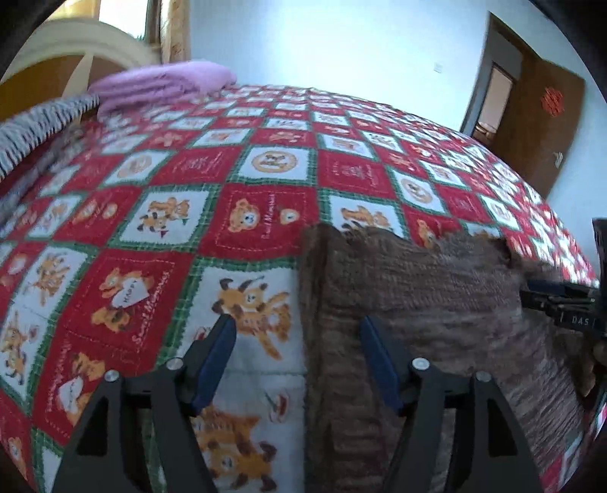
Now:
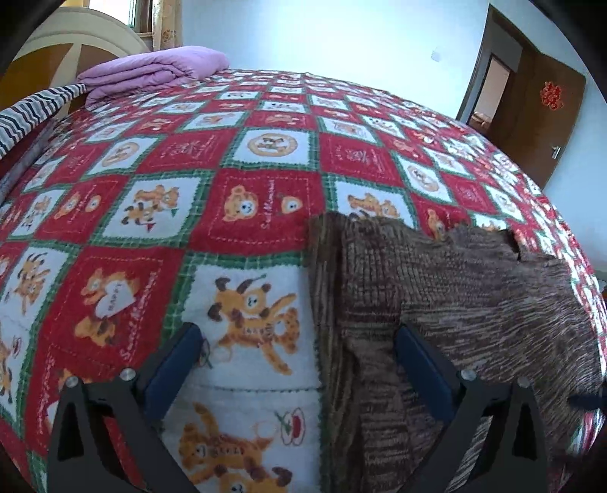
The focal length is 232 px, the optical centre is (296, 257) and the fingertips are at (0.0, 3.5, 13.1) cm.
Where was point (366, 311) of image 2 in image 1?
[343, 309]
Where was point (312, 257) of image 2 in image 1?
[301, 262]
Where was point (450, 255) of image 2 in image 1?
[436, 264]
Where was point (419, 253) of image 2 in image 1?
[401, 261]
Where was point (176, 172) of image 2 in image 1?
[187, 186]
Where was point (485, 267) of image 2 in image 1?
[472, 276]
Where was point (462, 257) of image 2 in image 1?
[448, 265]
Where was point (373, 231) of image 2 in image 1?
[358, 241]
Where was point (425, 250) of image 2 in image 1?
[411, 258]
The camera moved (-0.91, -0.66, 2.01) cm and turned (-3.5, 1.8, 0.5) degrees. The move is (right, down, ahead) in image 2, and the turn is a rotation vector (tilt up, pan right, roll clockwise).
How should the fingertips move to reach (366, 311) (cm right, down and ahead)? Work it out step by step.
In image 1: (343, 309)
Lens distortion: too large to triangulate
Estimated depth ≈ 11.1 cm
Right of the camera ≈ 3.5 cm
Down from the camera ≈ 2.7 cm
From the fingertips = (right, down, depth) - fingertips = (3.5, 2.7, 11.1) - (0.0, 3.5, 13.1) = (3.5, -0.8, -2.0) cm
Between the fingers? maybe
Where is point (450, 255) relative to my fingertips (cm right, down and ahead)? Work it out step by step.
In image 1: (436, 264)
Lens distortion: too large to triangulate
Estimated depth ≈ 15.7 cm
Right of the camera ≈ 12.3 cm
Down from the camera ≈ -0.1 cm
From the fingertips = (right, down, depth) - fingertips = (12.3, -0.1, 15.7) - (0.0, 3.5, 13.1) = (12.3, -3.6, 2.6) cm
Between the fingers? no
